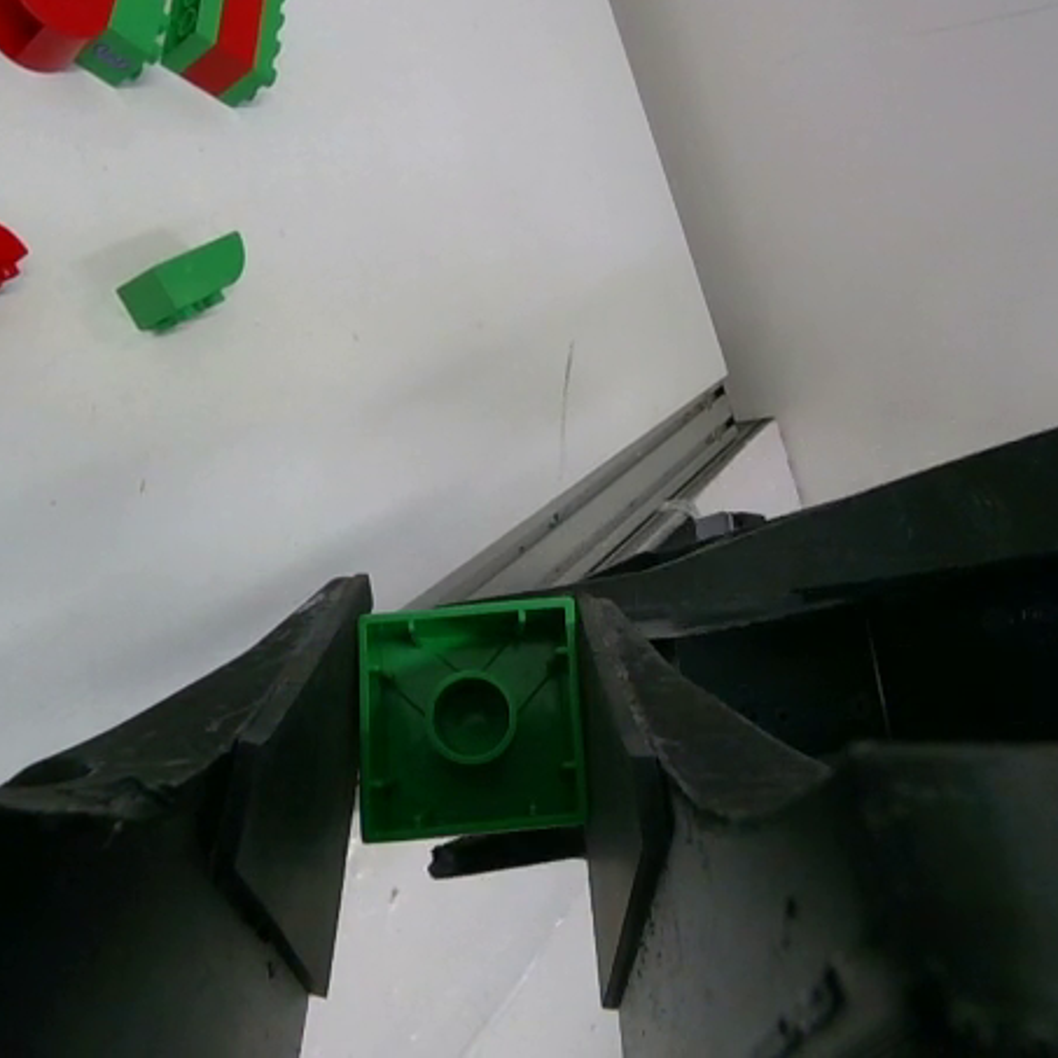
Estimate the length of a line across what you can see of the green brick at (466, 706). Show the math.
Physical size ≈ 3.2 cm
Endpoints: (460, 607), (475, 833)
Size in pixels = √((475 − 460)² + (833 − 607)²) = 226 px
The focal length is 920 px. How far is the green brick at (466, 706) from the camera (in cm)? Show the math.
Distance = focal length × physical size ÷ size in pixels = 920 × 3.2 ÷ 226 = 13.0 cm
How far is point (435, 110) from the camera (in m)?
0.551
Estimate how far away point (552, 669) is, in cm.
13.8
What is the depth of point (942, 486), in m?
0.161
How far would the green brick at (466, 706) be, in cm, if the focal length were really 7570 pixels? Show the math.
Distance = focal length × physical size ÷ size in pixels = 7570 × 3.2 ÷ 226 = 107.2 cm
